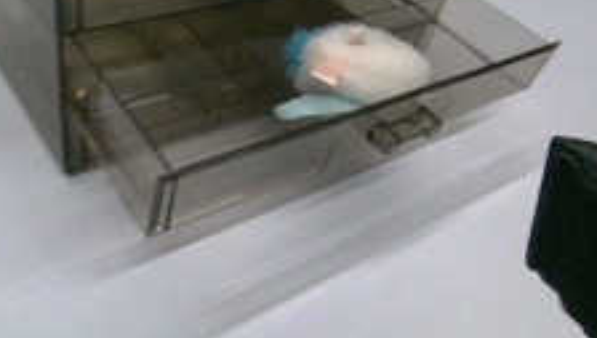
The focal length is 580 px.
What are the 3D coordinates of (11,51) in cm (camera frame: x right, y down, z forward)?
(-13.6, -5.6, 25.7)

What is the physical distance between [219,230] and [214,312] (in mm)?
41

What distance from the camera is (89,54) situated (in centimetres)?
21.3

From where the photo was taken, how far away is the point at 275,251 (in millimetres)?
242

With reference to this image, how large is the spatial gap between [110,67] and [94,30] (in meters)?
0.031

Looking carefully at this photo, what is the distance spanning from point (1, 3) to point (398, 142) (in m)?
0.188

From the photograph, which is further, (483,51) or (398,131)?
(483,51)

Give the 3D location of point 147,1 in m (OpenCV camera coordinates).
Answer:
(-0.058, -0.065, 0.215)

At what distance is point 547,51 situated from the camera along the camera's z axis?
300 millimetres

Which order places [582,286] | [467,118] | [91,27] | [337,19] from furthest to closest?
[467,118]
[337,19]
[91,27]
[582,286]

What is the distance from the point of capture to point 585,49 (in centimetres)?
45.4

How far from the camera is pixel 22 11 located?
0.227 metres

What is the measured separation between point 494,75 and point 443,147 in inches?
2.20

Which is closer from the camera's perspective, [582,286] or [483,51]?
[582,286]

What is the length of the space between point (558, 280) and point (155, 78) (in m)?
0.191

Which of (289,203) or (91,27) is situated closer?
(91,27)

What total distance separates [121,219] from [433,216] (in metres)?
0.143

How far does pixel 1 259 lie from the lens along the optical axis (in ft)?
0.672

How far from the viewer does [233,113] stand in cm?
27.5

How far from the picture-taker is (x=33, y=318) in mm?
192

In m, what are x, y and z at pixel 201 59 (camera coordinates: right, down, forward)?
(-0.045, -0.050, 0.258)

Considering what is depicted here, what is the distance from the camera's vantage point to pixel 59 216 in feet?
0.744

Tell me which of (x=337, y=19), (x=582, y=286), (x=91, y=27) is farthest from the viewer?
(x=337, y=19)
